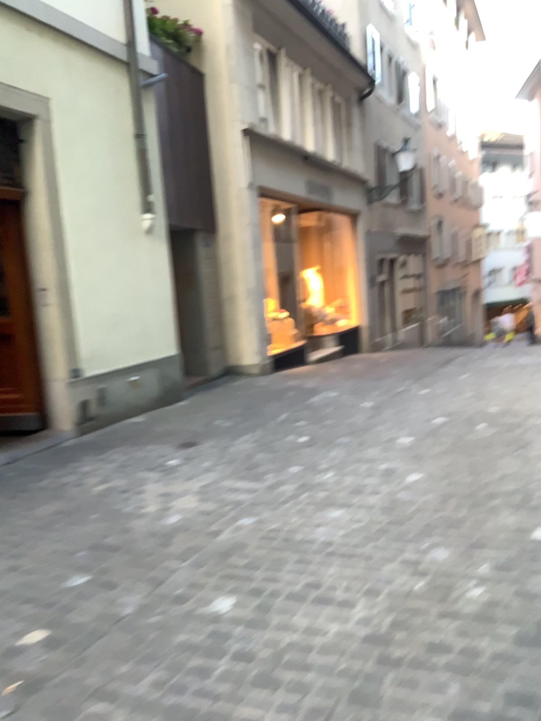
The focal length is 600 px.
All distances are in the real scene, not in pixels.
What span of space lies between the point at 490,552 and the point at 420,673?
0.99 metres

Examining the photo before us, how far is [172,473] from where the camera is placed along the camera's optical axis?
4379 mm

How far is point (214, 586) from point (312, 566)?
47 cm

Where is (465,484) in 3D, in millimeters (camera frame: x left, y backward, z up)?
(-1223, -3773, -824)

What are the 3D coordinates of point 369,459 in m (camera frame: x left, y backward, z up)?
(-0.75, -4.52, -0.80)

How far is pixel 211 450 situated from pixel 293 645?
9.27 feet

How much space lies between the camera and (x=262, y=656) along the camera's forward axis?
7.07 ft

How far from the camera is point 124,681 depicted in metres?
2.09

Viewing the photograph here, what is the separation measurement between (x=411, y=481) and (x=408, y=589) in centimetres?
144

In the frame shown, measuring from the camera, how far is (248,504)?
3.70 meters

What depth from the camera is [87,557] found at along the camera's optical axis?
3041 millimetres

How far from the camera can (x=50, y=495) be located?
394cm

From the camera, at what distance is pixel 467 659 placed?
205 cm

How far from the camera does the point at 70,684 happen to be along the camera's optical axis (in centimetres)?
210

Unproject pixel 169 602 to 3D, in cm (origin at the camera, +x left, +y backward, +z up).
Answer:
(43, -258, -107)

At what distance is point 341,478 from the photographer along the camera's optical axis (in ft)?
13.4
